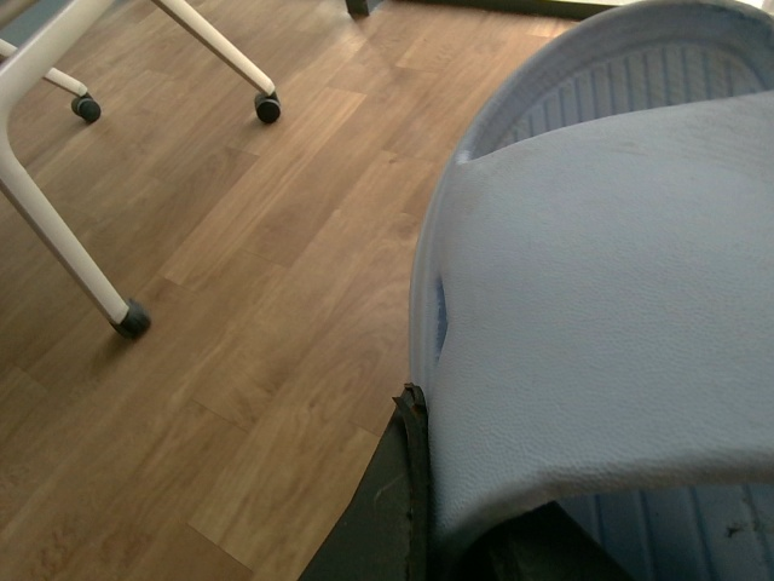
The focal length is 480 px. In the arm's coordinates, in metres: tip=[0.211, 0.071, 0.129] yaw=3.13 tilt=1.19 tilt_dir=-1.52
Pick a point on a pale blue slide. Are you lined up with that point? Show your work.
Pale blue slide: at (605, 301)
Going straight down, the gripper lands at: (428, 398)
Error right in the image ≈ 0.026 m
Error up in the image ≈ -0.006 m (measured in the arm's xy plane; from this camera angle, the point appears above the landing spot)
Image right, in the arm's axes = (cos(yaw), sin(yaw)) = (cos(3.13), sin(3.13)) = (-1.000, 0.012)
Image up, in the arm's axes = (-sin(yaw), cos(yaw)) = (-0.012, -1.000)
Move = error right × image right + error up × image up = 0.026 × (-1.000, 0.012) + (-0.006) × (-0.012, -1.000) = (-0.026, 0.006) m
New position = tip + move = (0.211, 0.071) + (-0.026, 0.006) = (0.185, 0.077) m
Distance to move = √((-0.026)² + 0.006²) = 0.027 m
Lined up (within 0.02 m)? 0.027 ≥ 0.02, so no
